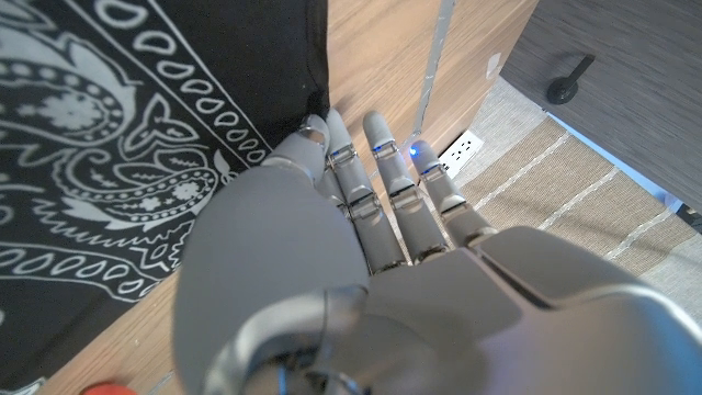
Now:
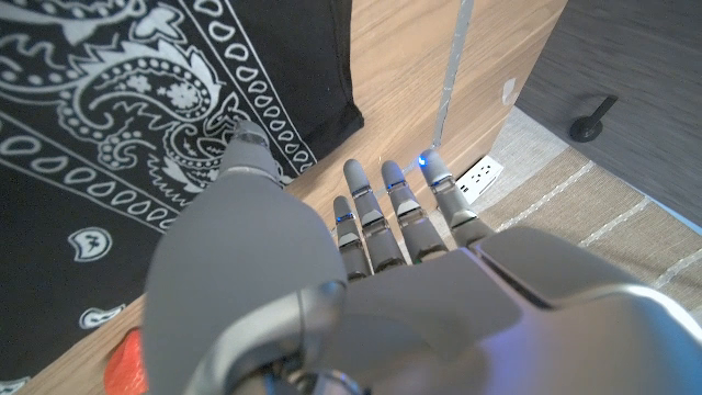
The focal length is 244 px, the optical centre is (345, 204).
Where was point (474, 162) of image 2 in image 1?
[455, 138]
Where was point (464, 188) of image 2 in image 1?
[445, 166]
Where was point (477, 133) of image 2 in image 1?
[459, 111]
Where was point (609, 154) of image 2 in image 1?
[582, 116]
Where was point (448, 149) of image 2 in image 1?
[431, 132]
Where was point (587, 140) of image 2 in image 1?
[562, 102]
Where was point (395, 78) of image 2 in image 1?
[370, 78]
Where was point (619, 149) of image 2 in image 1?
[591, 111]
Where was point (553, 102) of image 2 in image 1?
[532, 63]
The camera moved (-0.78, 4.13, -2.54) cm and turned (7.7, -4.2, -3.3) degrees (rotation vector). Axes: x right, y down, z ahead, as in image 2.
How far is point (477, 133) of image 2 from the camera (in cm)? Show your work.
Match in image 1: (459, 111)
Lens distortion: small, but non-square pixels can throw off triangulation
Depth by eye ≈ 44.3 cm
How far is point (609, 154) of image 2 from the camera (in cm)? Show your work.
Match in image 1: (582, 116)
Lens distortion: small
With the camera's turn undone = (582, 116) rotated by (-7.7, 4.2, 3.3) degrees = (614, 161)
Shift in y = 161 - 154 = 7 px, too small to triangulate
Depth by eye ≈ 93.5 cm
